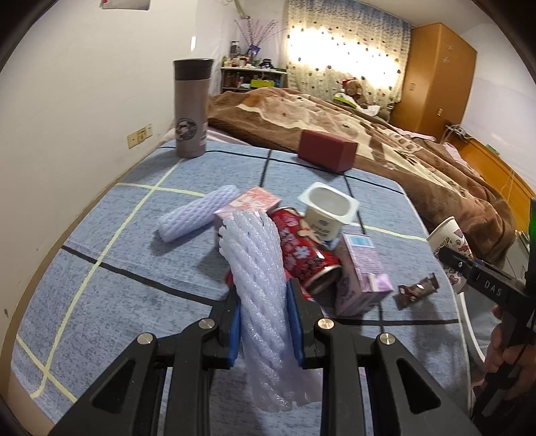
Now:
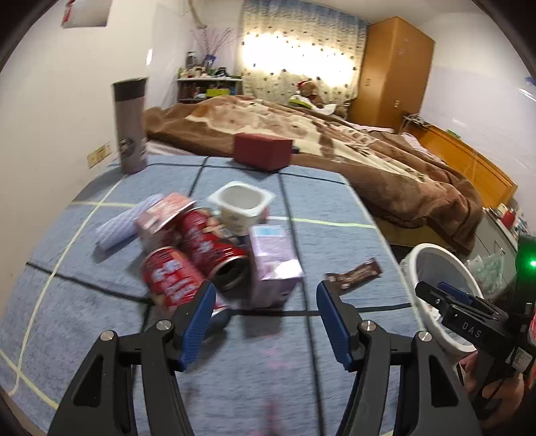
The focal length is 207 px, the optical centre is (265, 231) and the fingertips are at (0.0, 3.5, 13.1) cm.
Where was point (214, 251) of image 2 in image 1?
[313, 258]
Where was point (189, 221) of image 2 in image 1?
[280, 221]
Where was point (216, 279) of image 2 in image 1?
[308, 286]
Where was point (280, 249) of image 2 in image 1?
[373, 261]
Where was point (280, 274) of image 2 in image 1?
[376, 286]
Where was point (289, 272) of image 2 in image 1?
[384, 285]
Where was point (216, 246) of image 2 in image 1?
[314, 252]
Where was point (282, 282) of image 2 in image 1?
[377, 294]
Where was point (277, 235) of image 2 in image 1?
[368, 246]
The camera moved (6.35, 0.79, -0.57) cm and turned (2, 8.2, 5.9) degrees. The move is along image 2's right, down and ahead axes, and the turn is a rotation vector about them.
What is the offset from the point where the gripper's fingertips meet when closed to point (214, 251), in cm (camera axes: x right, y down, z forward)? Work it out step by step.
Match in image 1: (313, 258)
Lens distortion: small
With the camera's turn undone = (313, 258) rotated by (-2, -8.2, -5.9) degrees = (286, 261)
Disparity in x = 286 - 214 = 72 px
Pixels from centre = 286 - 265 = 21 px
Depth = (focal length × move right - pixels from centre × move ahead) / disparity = (207 × 6.35 - 21 × (-0.57)) / 72 = (1314.45 - (-11.97)) / 72 = 1326.42 / 72 = 18.4 cm
Right of the camera = (x - centre x) × depth / focal length = (214 - 265) × 18.4 / 207 = -4.5 cm
Down from the camera = (y - centre y) × depth / focal length = (251 - 231) × 18.4 / 207 = 1.8 cm
Offset = (right, down, depth) - fingertips = (-4.5, 1.8, 18.4) - (0.0, 3.5, 13.1) = (-4.5, -1.7, 5.3) cm
Between the fingers? no
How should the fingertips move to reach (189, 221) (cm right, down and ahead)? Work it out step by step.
Match in image 1: (280, 221)
Lens distortion: small
With the camera's turn undone = (280, 221) rotated by (-2, -8.2, -5.9) degrees = (250, 228)
Disparity in x = 250 - 189 = 61 px
Pixels from centre = 250 - 265 = -15 px
Depth = (focal length × move right - pixels from centre × move ahead) / disparity = (207 × 6.35 - (-15) × (-0.57)) / 61 = (1314.45 - 8.55) / 61 = 1305.9 / 61 = 21.4 cm
Right of the camera ≈ -8.2 cm
Down from the camera ≈ -1.1 cm
Offset = (right, down, depth) - fingertips = (-8.2, -1.1, 21.4) - (0.0, 3.5, 13.1) = (-8.2, -4.6, 8.3) cm
Between the fingers? no
